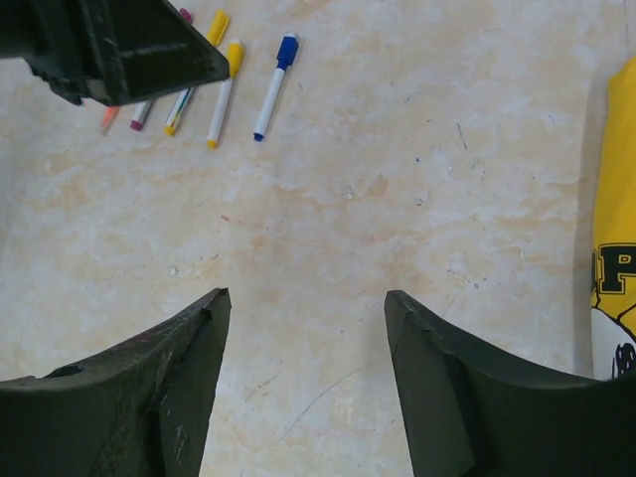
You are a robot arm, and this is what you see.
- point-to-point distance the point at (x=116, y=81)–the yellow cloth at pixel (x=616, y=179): 29.5 cm.
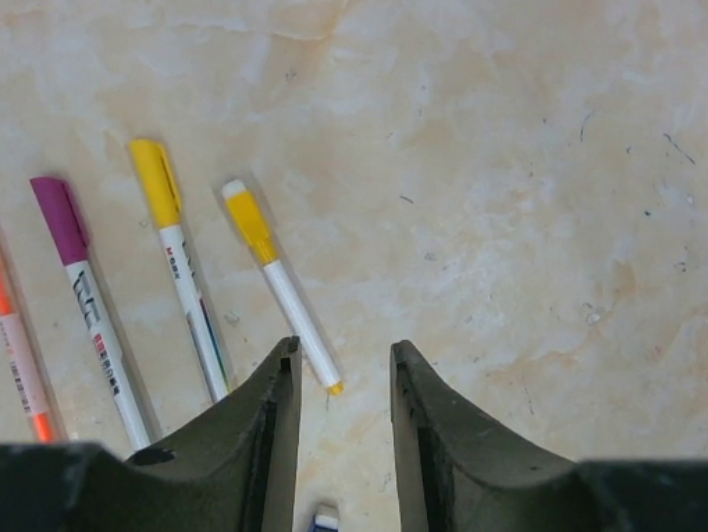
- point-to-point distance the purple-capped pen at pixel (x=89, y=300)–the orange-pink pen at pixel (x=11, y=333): 4.0 cm.
